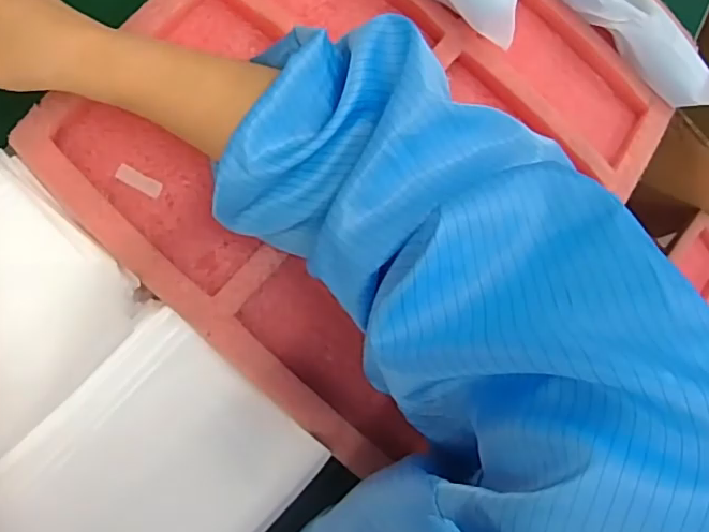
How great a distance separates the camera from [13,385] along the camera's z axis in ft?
1.097

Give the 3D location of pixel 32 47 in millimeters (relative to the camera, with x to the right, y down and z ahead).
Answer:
(-170, -117, 309)

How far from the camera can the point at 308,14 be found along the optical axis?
42.2 cm

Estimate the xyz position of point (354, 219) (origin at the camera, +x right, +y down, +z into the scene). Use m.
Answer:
(0.000, -0.022, 0.317)

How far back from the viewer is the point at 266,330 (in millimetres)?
390

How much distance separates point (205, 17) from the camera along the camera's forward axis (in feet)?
1.331

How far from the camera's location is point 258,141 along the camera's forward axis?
31.6 cm

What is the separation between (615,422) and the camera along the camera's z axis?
0.183 meters

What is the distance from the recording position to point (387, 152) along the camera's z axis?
1.032 ft

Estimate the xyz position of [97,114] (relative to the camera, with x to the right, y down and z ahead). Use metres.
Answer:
(-0.157, -0.093, 0.375)

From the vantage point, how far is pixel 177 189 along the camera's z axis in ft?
1.270

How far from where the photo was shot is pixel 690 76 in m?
0.436
